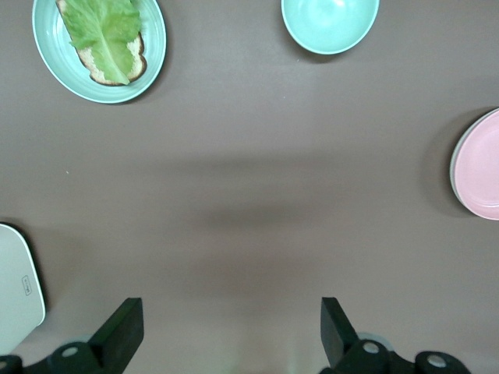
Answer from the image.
<question>If I want the jaws centered on the blue plate seen at (324, 26) vertically in the wrist view, how far up or down do I go in cm?</question>
<answer>Up by 28.3 cm</answer>
<question>How far do I need to slide sideways to line up with the blue plate seen at (324, 26) in cm?</question>
<answer>Right by 12.0 cm</answer>
<question>Estimate depth: the blue plate seen at (324, 26). Report lengths in cm.</question>
<answer>Approx. 45.4 cm</answer>
